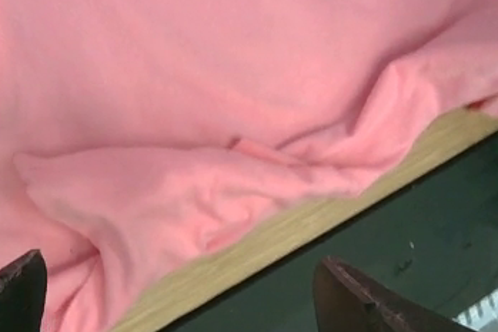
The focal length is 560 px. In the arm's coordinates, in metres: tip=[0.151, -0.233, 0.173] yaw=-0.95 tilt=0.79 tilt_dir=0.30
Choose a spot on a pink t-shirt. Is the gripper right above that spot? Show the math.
Pink t-shirt: at (210, 27)
Going straight down, the gripper lands at: (108, 206)
Error right in the image ≈ 0.063 m
Error up in the image ≈ 0.090 m
Image right, in the arm's axes = (cos(yaw), sin(yaw)) = (cos(-0.95), sin(-0.95)) = (0.582, -0.813)
Image up, in the arm's axes = (-sin(yaw), cos(yaw)) = (0.813, 0.582)
Move = error right × image right + error up × image up = 0.063 × (0.582, -0.813) + 0.090 × (0.813, 0.582) = (0.110, 0.001) m
Goal = tip + move = (0.151, -0.233) + (0.110, 0.001) = (0.261, -0.232) m
Length of the move = √(0.110² + 0.001²) = 0.110 m
Lined up (within 0.02 m)? 0.110 ≥ 0.02, so no
